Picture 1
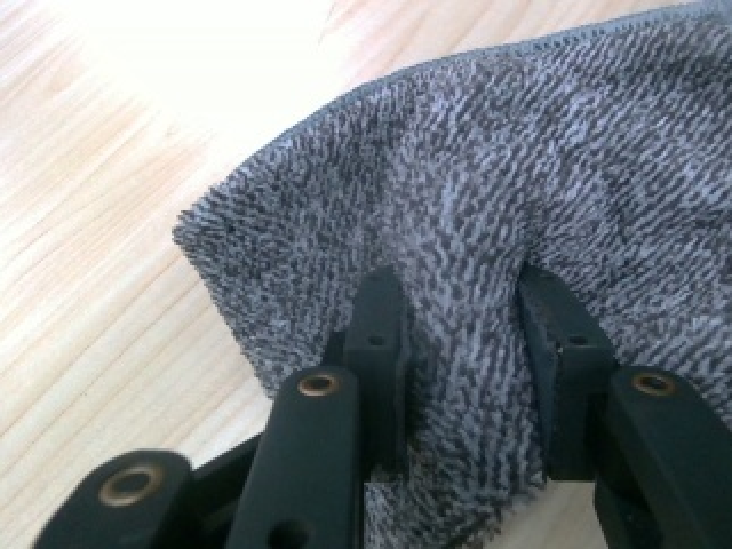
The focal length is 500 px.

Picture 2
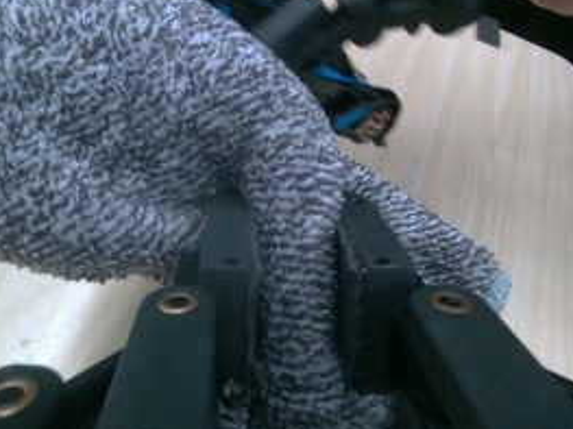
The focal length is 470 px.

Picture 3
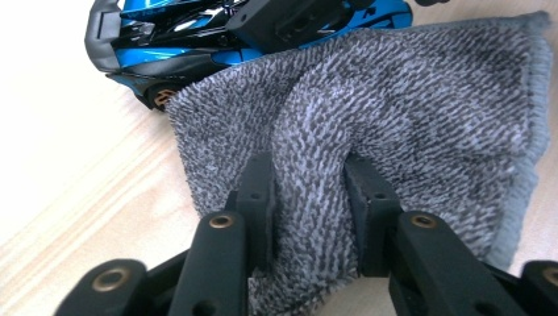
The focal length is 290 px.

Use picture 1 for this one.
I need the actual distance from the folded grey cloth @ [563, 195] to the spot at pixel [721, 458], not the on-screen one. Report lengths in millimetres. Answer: My estimate is 55 mm.
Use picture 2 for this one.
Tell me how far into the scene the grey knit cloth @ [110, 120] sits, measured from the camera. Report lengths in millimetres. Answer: It's roughly 87 mm from the lens.
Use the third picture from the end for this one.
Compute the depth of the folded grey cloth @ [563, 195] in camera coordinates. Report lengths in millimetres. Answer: It's roughly 93 mm from the lens.
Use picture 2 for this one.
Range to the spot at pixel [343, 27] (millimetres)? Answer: 133 mm.
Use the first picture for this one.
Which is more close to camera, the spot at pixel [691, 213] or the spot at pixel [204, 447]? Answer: The spot at pixel [691, 213] is closest.
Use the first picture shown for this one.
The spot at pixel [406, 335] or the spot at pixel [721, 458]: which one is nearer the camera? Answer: Going with the spot at pixel [721, 458].
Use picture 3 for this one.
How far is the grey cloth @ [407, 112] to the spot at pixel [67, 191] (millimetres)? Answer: About 145 mm apart.
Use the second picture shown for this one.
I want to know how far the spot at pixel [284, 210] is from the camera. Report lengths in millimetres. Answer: The spot at pixel [284, 210] sits about 86 mm away.
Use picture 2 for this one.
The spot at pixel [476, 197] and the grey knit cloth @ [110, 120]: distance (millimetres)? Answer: approx 253 mm
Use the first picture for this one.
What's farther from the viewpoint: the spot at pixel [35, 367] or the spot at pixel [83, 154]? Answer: Probably the spot at pixel [83, 154].
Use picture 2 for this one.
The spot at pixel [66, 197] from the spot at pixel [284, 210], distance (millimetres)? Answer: Straight line: 42 mm.
